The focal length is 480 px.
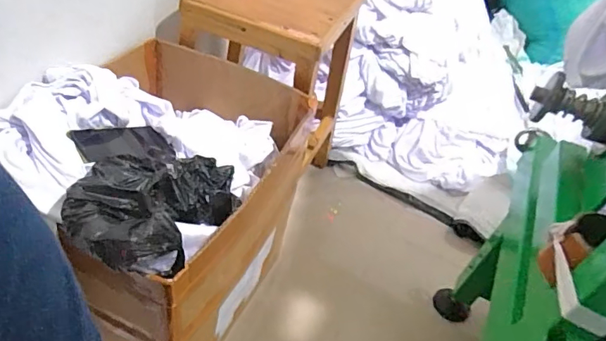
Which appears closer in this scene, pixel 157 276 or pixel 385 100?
pixel 157 276

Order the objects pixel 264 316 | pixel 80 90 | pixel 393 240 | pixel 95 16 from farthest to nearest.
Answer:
pixel 393 240 → pixel 264 316 → pixel 95 16 → pixel 80 90

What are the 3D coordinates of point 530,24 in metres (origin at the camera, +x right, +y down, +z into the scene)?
(0.855, -0.559, 2.047)

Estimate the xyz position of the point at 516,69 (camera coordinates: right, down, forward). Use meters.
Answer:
(0.791, -0.380, 2.005)

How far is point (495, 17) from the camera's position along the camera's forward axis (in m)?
2.092

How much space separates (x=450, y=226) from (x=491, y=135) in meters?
0.369

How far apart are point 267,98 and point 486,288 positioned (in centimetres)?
60.5

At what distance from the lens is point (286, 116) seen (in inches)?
35.24

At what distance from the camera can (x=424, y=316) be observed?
130.6 cm

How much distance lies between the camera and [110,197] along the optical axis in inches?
20.21

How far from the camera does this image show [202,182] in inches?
24.48

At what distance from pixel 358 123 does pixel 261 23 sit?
0.604 metres

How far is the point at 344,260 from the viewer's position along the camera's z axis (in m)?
1.386

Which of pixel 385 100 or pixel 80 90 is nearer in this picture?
pixel 80 90

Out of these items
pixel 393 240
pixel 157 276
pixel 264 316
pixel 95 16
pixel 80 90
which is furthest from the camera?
pixel 393 240

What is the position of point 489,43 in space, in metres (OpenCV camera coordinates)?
(0.525, -0.366, 1.517)

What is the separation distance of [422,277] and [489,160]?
42.7 centimetres

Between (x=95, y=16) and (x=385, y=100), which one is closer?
(x=95, y=16)

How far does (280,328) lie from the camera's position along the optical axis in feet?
3.195

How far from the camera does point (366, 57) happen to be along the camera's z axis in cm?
137.9

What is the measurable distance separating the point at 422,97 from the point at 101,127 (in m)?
0.974

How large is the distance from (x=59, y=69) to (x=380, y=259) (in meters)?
0.977

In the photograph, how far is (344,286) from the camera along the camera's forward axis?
1.378 m
